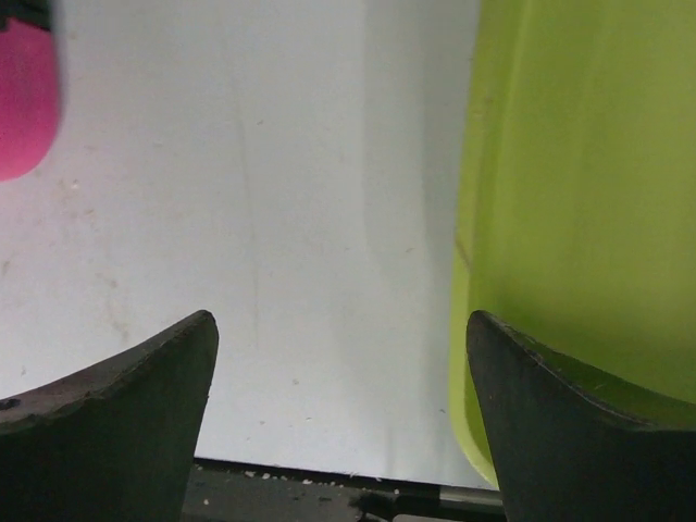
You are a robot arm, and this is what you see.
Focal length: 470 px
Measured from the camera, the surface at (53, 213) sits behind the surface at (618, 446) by 288 millimeters.
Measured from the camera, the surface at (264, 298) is 333 millimeters away.
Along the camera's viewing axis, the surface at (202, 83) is 311 millimeters out.
